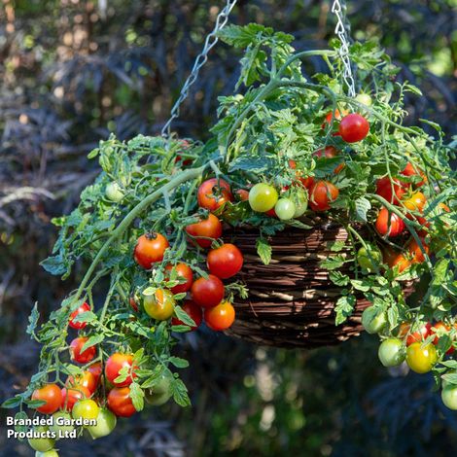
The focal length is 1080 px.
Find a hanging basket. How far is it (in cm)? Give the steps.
Pixel: (293, 290)
Edges: (289, 228), (297, 346)
Apparent span = sqrt((297 - 289)**2 + (346 - 228)**2) = 118 px
Real span ~ 15.4 cm
Distance from the camera = focal length * real span / apparent span = 1080 * 15.4 / 118 = 140.9 cm
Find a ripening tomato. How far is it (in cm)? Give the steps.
Pixel: (205, 230)
Edges: (192, 236), (221, 224)
Apparent span = sqrt((221 - 192)**2 + (236 - 224)**2) = 31 px
Real span ~ 3.9 cm
Distance from the camera = focal length * real span / apparent span = 1080 * 3.9 / 31 = 135.9 cm
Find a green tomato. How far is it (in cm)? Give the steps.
Pixel: (103, 424)
Edges: (92, 438), (113, 412)
Apparent span = sqrt((113 - 92)**2 + (438 - 412)**2) = 33 px
Real span ~ 3.9 cm
Distance from the camera = focal length * real span / apparent span = 1080 * 3.9 / 33 = 127.6 cm
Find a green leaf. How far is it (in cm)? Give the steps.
Pixel: (136, 396)
Edges: (133, 382), (140, 410)
Apparent span = sqrt((140 - 133)**2 + (410 - 382)**2) = 29 px
Real span ~ 3.4 cm
Distance from the camera = focal length * real span / apparent span = 1080 * 3.4 / 29 = 126.6 cm
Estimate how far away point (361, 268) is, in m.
1.43
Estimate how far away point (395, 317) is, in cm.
132.0
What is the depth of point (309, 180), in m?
1.34
